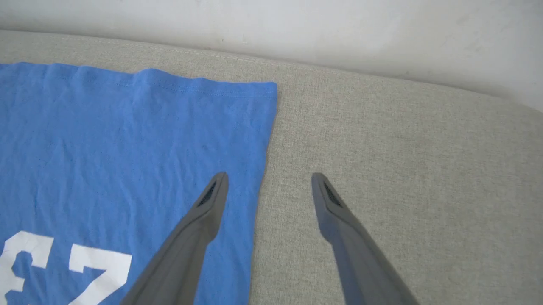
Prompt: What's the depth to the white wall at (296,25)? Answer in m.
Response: 0.234

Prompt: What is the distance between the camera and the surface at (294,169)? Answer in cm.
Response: 17.8

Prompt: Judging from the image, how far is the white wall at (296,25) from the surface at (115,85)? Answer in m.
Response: 0.211

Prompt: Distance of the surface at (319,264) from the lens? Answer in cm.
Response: 16.1

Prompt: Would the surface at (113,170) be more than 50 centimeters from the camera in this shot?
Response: No.

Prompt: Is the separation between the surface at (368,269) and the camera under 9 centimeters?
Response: Yes.

